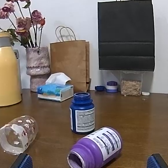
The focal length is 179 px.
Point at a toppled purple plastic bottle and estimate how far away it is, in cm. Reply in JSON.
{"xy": [96, 150], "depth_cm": 29.1}
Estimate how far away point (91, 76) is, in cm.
94.0
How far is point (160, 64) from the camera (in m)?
0.832
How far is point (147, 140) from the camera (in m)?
0.413
